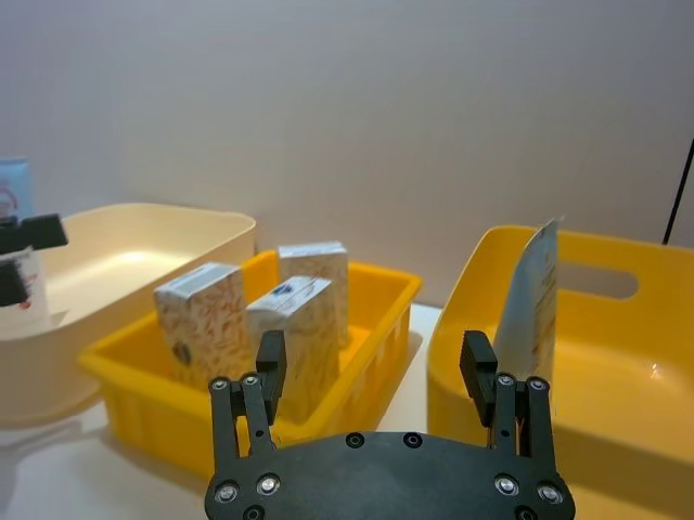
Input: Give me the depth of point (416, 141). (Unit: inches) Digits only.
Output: 18.1
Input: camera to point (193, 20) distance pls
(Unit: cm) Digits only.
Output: 50.9
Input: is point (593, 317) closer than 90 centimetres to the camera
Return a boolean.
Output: True
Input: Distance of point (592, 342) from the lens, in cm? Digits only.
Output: 42.1
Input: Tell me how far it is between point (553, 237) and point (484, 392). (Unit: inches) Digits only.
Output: 4.0
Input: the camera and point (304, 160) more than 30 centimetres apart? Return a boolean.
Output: True
